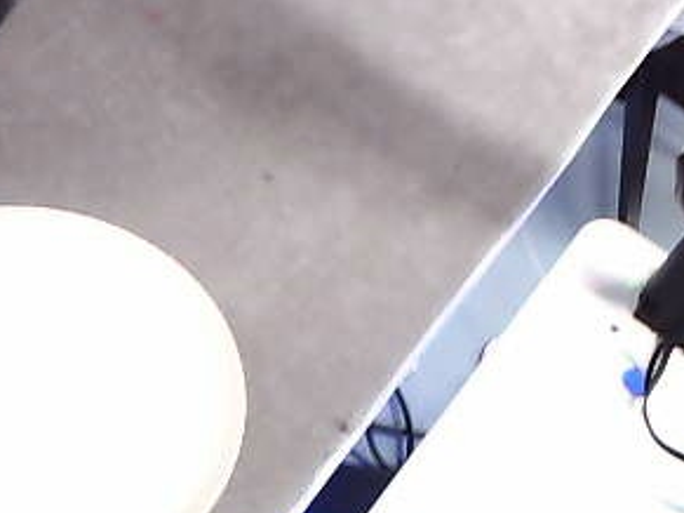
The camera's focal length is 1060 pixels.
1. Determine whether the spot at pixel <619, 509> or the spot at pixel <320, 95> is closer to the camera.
The spot at pixel <619, 509>
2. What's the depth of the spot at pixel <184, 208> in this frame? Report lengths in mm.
591 millimetres
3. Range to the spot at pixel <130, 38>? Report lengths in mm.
652 millimetres
